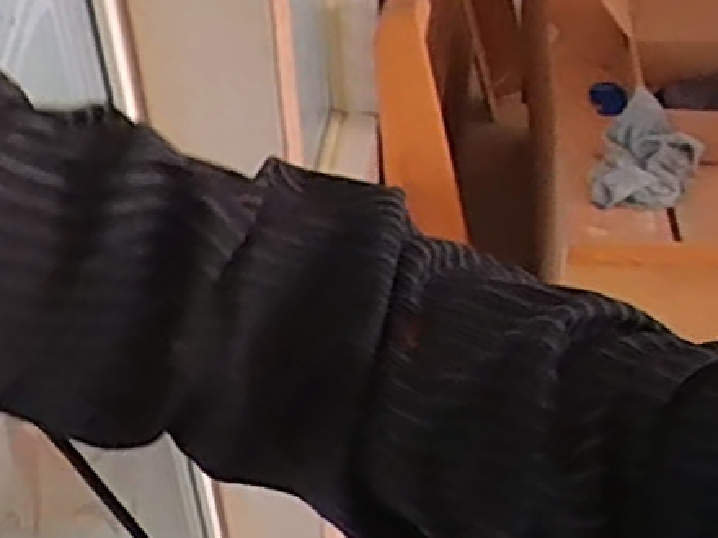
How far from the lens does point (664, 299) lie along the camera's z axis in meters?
1.323

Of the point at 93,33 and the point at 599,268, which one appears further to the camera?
the point at 599,268

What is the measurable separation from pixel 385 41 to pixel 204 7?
2.353 feet

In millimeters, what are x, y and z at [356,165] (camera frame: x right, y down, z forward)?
(-4, -155, 1458)

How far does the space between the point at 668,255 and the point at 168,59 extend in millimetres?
796

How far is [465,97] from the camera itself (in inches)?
109.60

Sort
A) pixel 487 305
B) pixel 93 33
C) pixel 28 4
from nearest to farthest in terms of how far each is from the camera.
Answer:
pixel 487 305
pixel 28 4
pixel 93 33

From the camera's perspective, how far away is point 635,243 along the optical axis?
1263 mm

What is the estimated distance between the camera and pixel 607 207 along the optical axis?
4.354 feet

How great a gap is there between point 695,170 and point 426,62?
0.406 meters

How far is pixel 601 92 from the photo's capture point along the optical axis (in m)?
1.613

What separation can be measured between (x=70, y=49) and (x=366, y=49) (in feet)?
2.632

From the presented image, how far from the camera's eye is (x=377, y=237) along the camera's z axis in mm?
316

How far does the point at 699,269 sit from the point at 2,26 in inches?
38.95

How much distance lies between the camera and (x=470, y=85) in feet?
9.065

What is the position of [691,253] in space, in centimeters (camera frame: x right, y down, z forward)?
(42.6, -2.0, 125.9)

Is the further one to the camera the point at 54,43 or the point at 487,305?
the point at 54,43

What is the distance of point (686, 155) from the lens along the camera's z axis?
1.362 meters

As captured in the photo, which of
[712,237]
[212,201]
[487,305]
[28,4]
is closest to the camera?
[212,201]

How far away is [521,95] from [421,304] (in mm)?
2472

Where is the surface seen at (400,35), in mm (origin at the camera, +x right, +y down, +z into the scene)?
(56, -317, 1320)

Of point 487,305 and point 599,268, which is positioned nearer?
point 487,305

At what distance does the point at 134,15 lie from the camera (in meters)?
0.672
